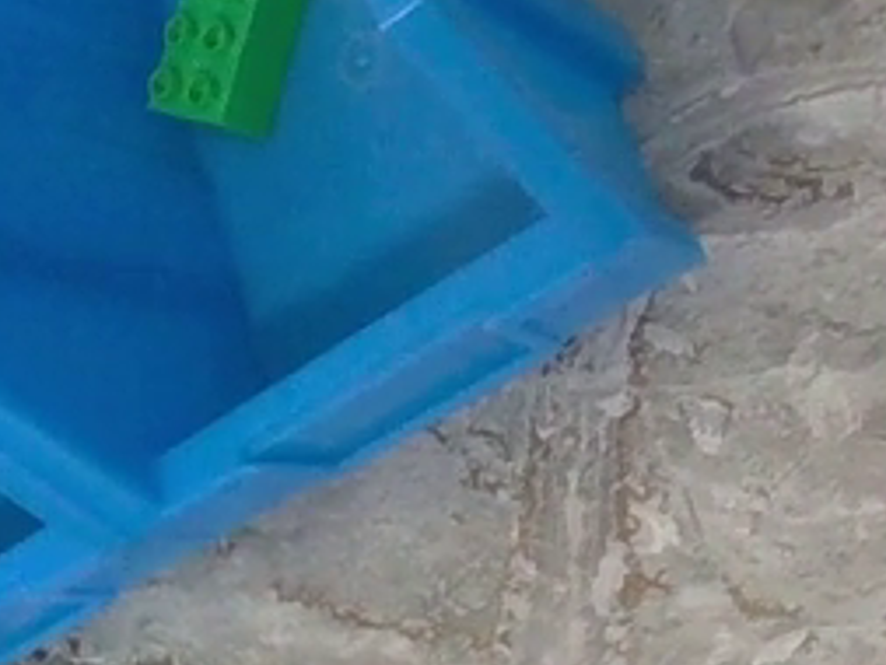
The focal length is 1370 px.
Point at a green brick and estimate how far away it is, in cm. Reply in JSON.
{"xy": [225, 43], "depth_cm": 38.7}
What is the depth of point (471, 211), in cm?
36.1
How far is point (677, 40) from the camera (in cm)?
34.1
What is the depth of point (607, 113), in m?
0.327
